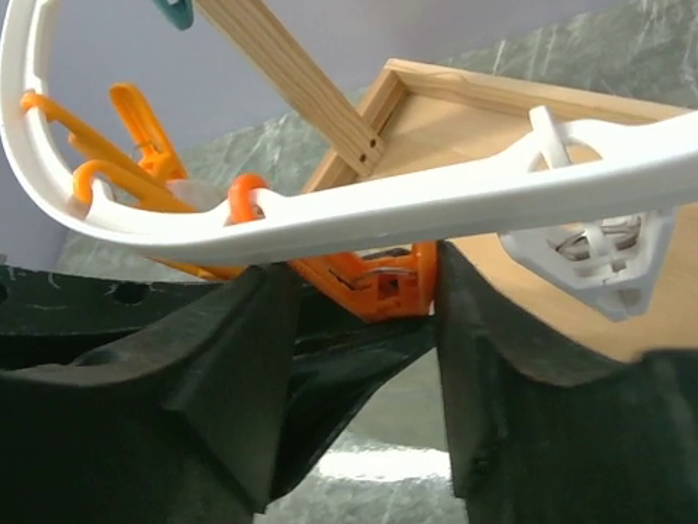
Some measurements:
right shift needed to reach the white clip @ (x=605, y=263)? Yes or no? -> Yes
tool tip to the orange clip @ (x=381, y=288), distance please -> I'd put it at 1.2cm.
